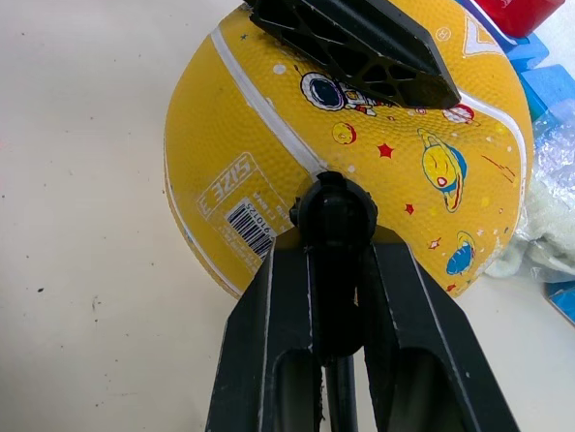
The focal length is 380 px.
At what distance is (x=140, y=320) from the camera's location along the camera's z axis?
0.20 meters

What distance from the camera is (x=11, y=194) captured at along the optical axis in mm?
196

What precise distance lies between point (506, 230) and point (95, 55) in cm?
27.6

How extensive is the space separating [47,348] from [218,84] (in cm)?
14.5

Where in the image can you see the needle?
(333,218)

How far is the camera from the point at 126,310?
0.20 m

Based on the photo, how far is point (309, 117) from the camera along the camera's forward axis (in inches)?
4.46

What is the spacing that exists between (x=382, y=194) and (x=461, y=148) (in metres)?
0.04

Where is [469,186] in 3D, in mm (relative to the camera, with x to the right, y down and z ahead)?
(60, -10, 122)

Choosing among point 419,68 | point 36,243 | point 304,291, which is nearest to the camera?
point 304,291

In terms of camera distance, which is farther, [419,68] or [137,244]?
[137,244]

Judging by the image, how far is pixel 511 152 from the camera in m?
0.13

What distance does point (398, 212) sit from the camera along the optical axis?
111 mm

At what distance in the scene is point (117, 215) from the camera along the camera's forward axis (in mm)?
218

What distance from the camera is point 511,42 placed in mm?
409

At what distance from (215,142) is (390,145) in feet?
0.18

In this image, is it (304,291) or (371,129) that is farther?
(371,129)

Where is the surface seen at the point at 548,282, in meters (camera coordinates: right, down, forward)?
(0.249, 0.063, 0.353)
